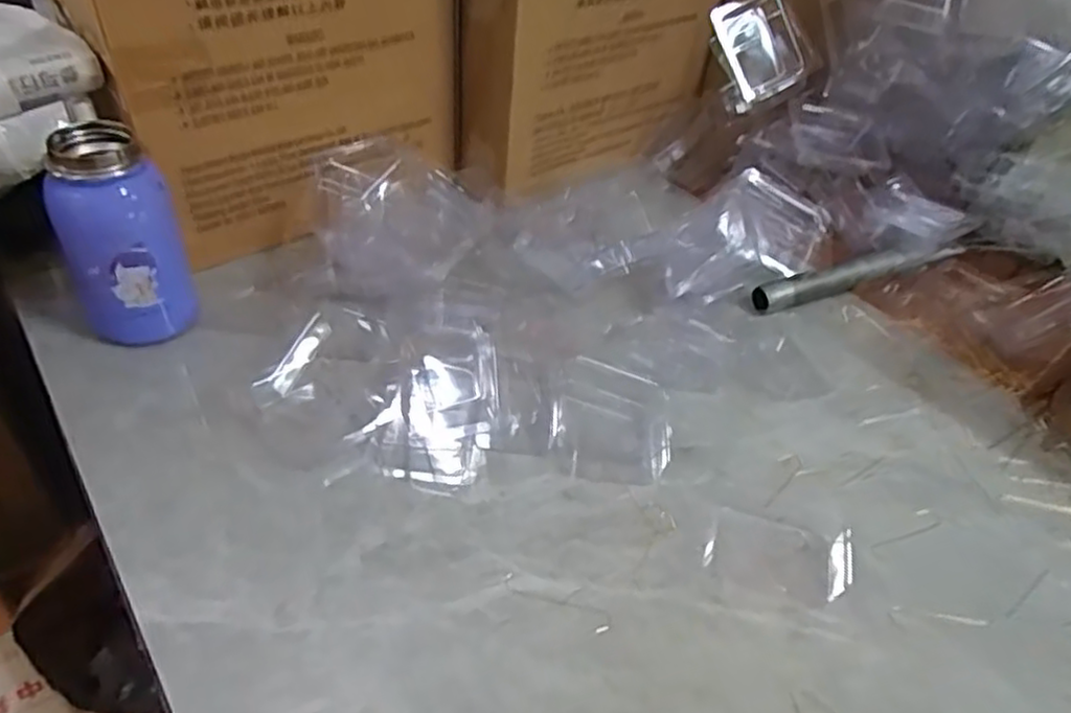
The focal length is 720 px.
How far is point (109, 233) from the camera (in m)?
0.461
